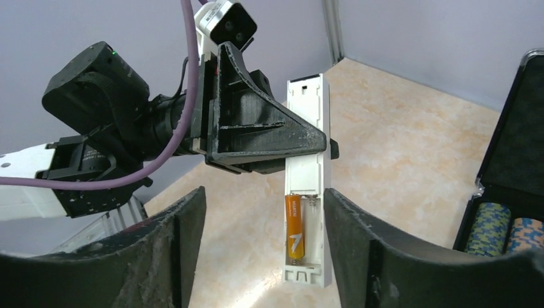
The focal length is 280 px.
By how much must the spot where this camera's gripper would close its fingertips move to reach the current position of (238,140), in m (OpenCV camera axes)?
(-0.022, -0.032, 0.066)

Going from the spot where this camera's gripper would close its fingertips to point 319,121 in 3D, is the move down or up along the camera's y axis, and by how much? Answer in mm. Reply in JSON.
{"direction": "up", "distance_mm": 45}

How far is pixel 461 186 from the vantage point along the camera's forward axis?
0.48m

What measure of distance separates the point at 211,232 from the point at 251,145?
16.45 inches

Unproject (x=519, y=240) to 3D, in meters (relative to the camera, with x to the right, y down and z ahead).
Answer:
(0.332, 0.113, 0.369)

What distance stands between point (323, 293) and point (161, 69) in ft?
1.81

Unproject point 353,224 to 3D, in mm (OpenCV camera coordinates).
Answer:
(29, 24, 97)

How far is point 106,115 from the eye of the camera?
0.24 m

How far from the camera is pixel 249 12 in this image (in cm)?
66.3

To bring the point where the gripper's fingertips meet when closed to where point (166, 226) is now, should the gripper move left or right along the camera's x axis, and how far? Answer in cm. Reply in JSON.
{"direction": "left", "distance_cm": 3.1}

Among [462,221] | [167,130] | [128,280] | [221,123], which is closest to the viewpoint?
[128,280]

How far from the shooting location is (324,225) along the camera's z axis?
0.594 feet

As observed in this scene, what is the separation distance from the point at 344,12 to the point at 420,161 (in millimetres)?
466

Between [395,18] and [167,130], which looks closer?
[167,130]

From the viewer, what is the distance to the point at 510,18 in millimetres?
467

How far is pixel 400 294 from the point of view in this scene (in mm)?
63

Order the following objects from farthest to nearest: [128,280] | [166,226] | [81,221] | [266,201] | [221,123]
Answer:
[81,221], [266,201], [221,123], [166,226], [128,280]

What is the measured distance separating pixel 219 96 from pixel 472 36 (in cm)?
56.2

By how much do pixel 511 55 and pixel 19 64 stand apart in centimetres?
87.1

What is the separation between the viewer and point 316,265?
0.18 metres

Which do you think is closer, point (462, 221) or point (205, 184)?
point (462, 221)

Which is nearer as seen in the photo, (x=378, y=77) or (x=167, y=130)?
(x=167, y=130)

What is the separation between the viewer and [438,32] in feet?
1.89

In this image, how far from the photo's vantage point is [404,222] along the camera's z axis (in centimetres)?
47.2

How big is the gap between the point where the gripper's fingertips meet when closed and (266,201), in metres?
0.44

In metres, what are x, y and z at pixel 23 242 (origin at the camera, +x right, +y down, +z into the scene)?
(-0.565, 0.196, 0.623)

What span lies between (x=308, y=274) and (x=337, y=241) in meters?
0.07
